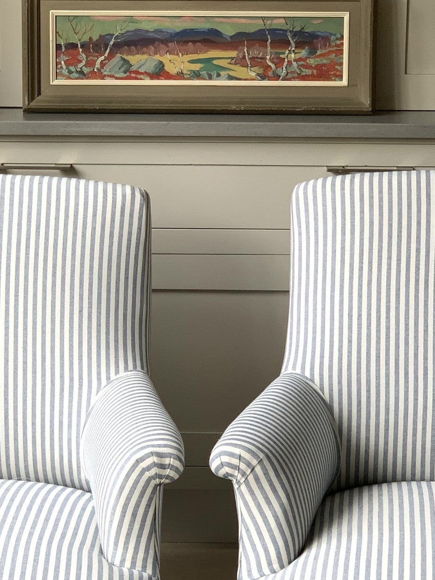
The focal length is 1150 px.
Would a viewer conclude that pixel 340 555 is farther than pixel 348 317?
No

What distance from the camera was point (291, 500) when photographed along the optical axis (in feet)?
5.87

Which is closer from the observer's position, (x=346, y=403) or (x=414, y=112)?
(x=346, y=403)

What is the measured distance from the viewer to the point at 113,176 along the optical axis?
2.69m

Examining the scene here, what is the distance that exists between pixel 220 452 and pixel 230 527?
3.60ft

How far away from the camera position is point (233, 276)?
8.88ft

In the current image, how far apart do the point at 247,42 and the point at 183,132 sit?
1.05 feet

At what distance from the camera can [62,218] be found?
7.04 ft

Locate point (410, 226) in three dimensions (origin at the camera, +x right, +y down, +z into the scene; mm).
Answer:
(356, -117, 2129)

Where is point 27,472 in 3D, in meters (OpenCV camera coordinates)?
(-0.35, 0.34, 2.10)

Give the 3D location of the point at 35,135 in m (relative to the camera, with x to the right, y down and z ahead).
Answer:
(-0.42, -0.36, 2.66)

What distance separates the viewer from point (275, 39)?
9.13 ft

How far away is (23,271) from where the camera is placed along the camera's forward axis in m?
2.13

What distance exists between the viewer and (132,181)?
2.69 meters

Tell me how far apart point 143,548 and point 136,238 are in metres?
0.64

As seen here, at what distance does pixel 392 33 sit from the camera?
2.86 metres

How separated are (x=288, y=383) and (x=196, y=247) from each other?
0.69m

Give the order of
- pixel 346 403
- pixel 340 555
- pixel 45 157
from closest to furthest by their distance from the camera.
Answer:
pixel 340 555 → pixel 346 403 → pixel 45 157

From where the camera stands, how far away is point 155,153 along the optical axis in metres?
2.66

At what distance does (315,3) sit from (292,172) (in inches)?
17.2

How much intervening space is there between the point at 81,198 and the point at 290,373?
51 centimetres

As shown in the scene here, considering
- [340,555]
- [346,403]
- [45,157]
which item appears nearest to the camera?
[340,555]

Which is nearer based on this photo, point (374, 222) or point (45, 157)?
point (374, 222)
